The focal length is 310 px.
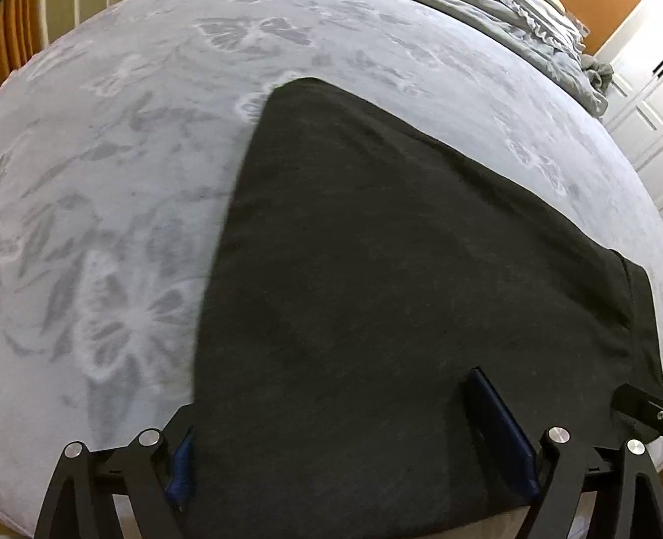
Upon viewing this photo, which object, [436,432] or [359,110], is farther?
[359,110]

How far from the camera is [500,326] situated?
0.416ft

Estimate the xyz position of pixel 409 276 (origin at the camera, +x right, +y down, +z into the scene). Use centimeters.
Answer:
(3.2, 0.3, 12.4)

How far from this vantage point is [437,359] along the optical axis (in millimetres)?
112

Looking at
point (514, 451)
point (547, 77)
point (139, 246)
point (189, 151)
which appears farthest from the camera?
point (547, 77)

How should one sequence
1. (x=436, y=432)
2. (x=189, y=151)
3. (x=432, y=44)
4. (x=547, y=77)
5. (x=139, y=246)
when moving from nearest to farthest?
(x=436, y=432) < (x=139, y=246) < (x=189, y=151) < (x=432, y=44) < (x=547, y=77)

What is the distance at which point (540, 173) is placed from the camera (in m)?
0.272

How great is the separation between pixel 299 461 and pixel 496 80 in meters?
0.595

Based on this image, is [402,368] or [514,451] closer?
[514,451]

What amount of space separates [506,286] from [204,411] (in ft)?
0.479

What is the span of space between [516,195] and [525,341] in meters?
0.094

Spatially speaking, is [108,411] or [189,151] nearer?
[108,411]

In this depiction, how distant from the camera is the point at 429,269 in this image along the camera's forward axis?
5.07 inches

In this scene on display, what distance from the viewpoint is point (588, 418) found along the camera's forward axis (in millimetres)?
118

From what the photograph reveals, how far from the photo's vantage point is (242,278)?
0.110 meters

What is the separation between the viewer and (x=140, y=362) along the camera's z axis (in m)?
0.100

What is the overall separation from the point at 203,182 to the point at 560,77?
1422 millimetres

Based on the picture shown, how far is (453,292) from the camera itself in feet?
0.418

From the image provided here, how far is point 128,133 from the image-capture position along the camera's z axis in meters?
0.148

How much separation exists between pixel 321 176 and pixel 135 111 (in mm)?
147

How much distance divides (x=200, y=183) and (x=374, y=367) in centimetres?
12.2

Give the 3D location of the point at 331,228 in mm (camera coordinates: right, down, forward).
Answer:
(0, -17, 124)

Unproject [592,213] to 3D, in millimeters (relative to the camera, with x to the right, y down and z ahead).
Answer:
(335, -81, 288)
